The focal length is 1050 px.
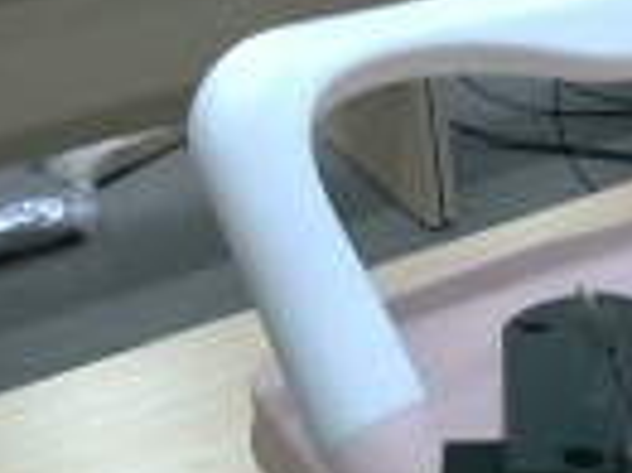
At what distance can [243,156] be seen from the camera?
0.547 ft

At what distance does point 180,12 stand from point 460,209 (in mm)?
595

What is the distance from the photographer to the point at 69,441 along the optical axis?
0.467m

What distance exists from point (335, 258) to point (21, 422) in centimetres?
36.4

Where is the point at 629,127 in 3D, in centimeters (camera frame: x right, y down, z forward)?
(63.0, -21.9, 204.8)

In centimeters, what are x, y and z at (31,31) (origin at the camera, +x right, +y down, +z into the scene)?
(-38.1, -28.0, 156.2)

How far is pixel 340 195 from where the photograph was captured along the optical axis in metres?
2.080

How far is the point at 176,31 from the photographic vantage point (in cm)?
161.4

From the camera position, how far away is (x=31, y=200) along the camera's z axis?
226.8cm

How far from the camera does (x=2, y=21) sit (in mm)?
1545

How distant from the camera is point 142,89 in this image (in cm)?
163.8

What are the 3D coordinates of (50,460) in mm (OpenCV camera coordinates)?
(-108, 94, 456)

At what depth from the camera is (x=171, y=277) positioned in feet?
6.349

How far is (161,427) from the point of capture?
0.463 m
